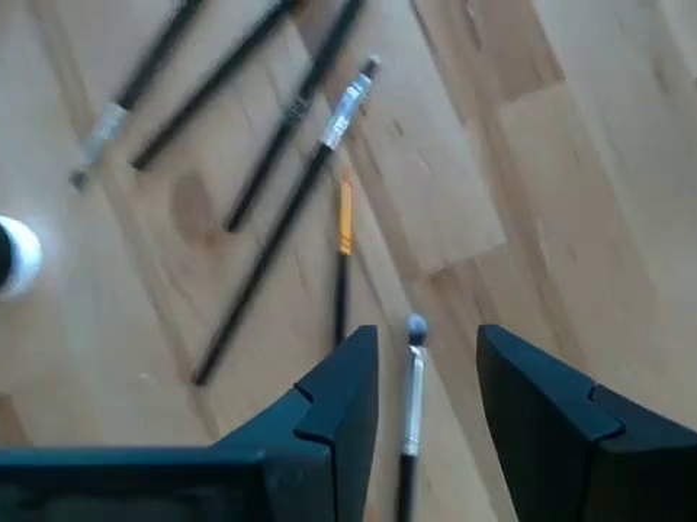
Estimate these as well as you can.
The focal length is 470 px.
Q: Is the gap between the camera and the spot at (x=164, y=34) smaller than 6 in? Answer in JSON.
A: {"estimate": false}
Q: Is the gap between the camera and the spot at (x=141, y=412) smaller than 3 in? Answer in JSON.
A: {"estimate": false}
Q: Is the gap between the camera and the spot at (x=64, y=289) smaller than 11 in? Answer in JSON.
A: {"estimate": true}
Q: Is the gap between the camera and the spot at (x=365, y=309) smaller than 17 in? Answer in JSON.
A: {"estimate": true}
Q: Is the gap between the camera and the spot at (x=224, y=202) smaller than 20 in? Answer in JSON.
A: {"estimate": true}
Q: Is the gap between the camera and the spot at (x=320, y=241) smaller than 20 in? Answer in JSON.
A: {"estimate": true}
